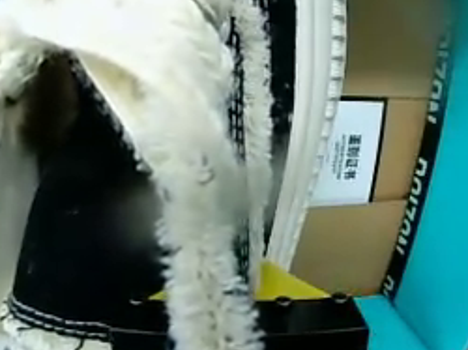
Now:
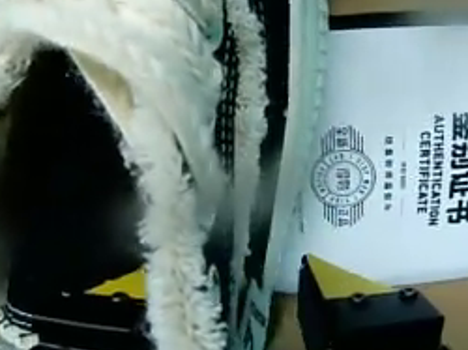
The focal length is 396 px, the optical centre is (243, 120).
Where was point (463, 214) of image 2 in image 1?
[351, 175]
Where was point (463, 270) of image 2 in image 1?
[351, 199]
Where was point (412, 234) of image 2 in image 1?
[329, 182]
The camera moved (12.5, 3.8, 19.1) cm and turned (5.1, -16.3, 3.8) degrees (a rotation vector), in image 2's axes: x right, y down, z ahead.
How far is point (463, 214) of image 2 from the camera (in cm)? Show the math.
Same point in image 1: (351, 175)
Lens distortion: too large to triangulate
Depth ≈ 14.3 cm
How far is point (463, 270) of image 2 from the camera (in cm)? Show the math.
Same point in image 1: (351, 199)
Lens distortion: too large to triangulate
Depth ≈ 14.7 cm
